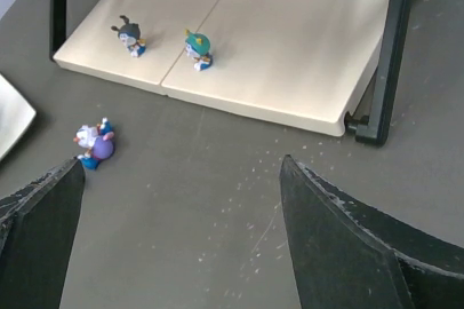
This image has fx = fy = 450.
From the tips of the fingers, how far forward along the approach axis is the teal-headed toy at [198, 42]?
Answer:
29.8 cm
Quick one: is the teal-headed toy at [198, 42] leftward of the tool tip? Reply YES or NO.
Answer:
NO
